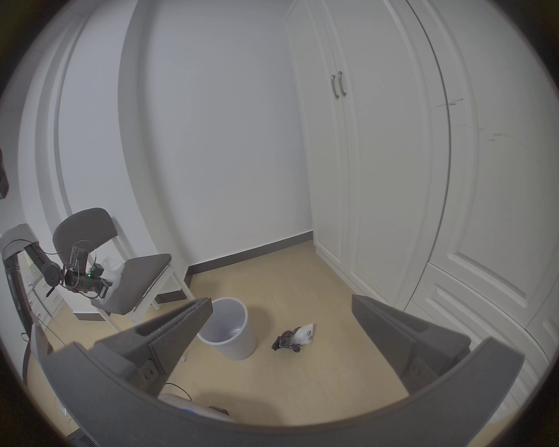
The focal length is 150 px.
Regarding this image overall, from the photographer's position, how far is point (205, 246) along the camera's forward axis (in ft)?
3.683

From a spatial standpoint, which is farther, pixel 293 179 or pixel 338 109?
pixel 293 179

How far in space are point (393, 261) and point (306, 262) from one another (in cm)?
71.0

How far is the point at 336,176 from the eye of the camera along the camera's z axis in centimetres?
69.7

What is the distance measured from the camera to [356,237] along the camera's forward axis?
669mm

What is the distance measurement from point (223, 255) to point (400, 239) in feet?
3.881

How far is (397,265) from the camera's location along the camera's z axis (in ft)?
1.518

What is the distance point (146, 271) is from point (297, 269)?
0.934 meters

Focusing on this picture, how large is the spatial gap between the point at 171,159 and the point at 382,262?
4.384 ft

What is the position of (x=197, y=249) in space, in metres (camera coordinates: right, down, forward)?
(-0.659, 0.202, 1.106)

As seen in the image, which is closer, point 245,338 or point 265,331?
point 245,338

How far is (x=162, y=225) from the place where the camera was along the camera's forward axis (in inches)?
34.57

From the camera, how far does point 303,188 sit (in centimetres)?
121.0

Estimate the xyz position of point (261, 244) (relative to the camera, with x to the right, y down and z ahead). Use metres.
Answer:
(-0.155, 0.175, 1.268)

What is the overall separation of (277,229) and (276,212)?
14.7 cm

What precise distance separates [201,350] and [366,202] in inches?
41.41

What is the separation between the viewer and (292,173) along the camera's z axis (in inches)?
44.73

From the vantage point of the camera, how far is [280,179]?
44.28 inches

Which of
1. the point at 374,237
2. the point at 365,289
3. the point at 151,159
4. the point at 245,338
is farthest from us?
the point at 151,159

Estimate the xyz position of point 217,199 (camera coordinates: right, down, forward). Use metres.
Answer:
(-0.448, -0.177, 1.033)

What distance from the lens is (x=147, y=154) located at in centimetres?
76.2

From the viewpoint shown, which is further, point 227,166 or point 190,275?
point 190,275

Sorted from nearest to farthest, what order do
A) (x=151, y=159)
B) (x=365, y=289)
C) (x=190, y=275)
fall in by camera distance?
(x=365, y=289) → (x=151, y=159) → (x=190, y=275)
